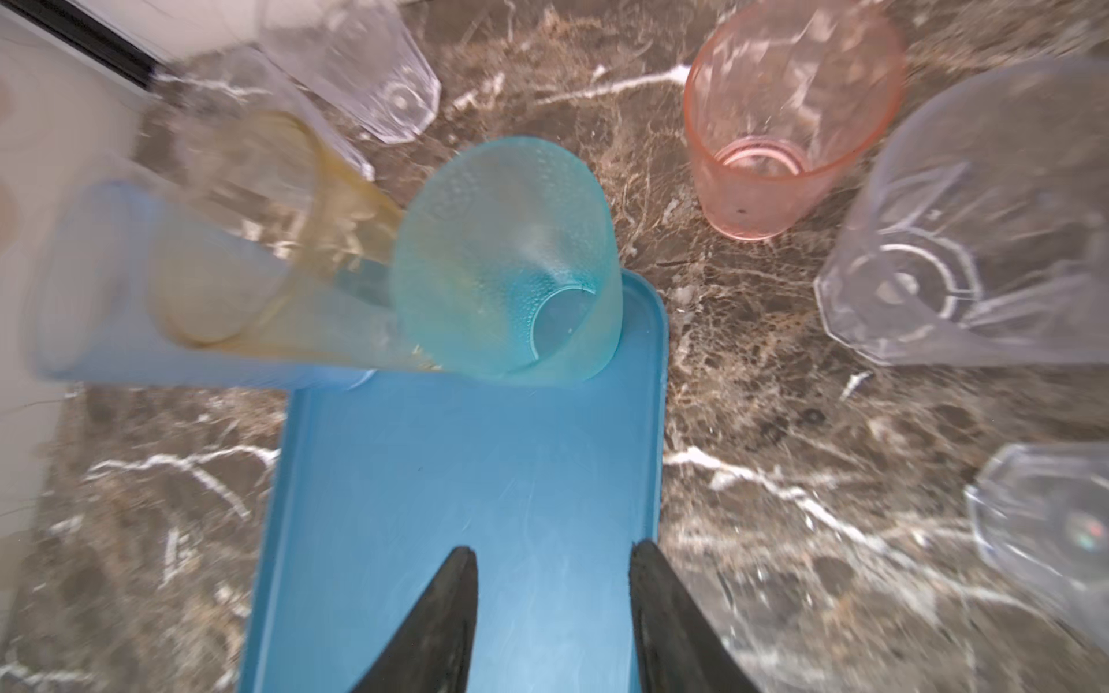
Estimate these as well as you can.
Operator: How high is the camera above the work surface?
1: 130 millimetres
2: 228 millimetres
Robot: 2
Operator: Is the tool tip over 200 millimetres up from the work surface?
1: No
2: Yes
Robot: 1
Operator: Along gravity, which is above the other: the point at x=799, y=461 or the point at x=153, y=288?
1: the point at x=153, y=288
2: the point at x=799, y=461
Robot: 1
